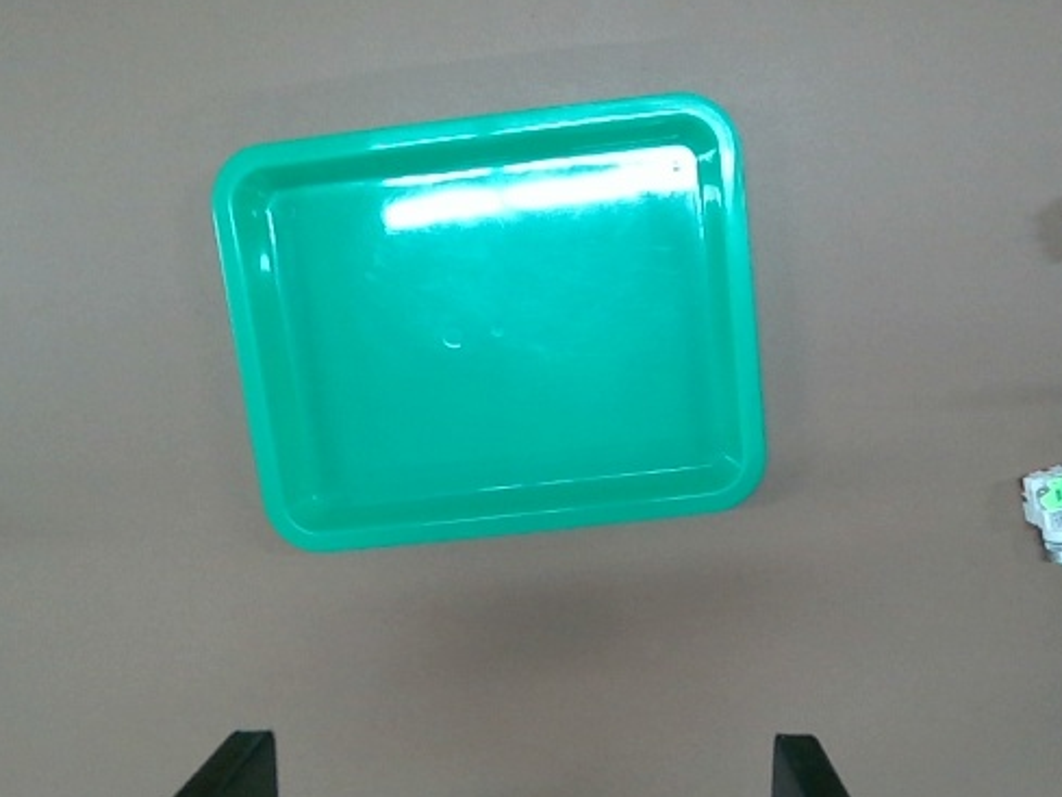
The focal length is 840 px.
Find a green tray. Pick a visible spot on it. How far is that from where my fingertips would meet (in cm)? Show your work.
Where the fingertips would meet: at (527, 753), depth ≈ 16.4 cm
Green tray: at (263, 361), depth ≈ 54.0 cm
Ahead = object depth - fingertip depth = 54.0 - 16.4 = 37.6 cm
Right of the fingertips ≈ -19.3 cm
Down from the fingertips ≈ -11.0 cm
Distance = sqrt(ahead^2 + right^2 + down^2) = sqrt(37.6^2 + (-19.3)^2 + (-11.0)^2) = 43.7 cm
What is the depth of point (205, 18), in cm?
53.5
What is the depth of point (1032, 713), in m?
0.608
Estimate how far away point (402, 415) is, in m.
0.575
